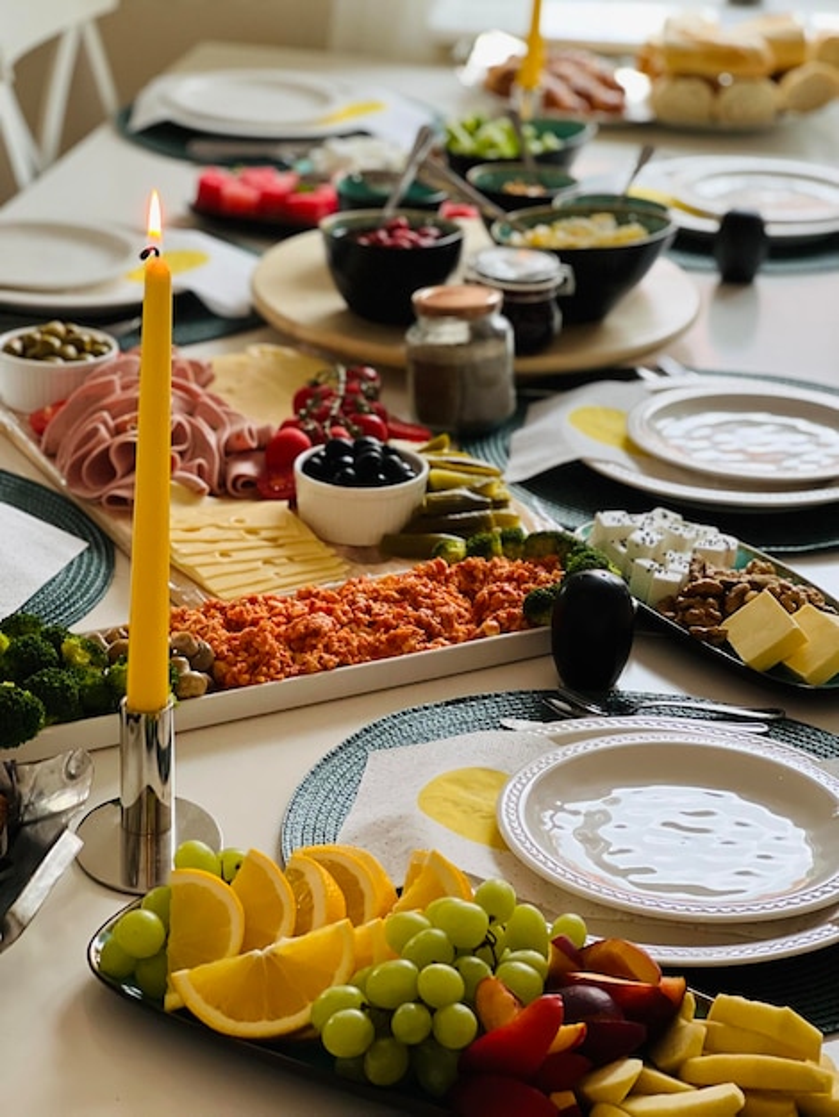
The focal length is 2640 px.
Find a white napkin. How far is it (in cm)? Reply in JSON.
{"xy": [373, 122], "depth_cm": 309.4}
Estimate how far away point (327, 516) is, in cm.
185.8
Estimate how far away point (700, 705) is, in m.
1.630
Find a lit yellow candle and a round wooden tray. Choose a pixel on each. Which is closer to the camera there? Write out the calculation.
Lit yellow candle: pixel (152, 488), depth ≈ 133.2 cm
Round wooden tray: pixel (373, 343), depth ≈ 223.9 cm
Compare the depths: 133.2 < 223.9
Closer: lit yellow candle
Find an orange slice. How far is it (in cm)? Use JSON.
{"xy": [268, 984], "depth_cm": 131.1}
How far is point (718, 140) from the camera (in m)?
3.134
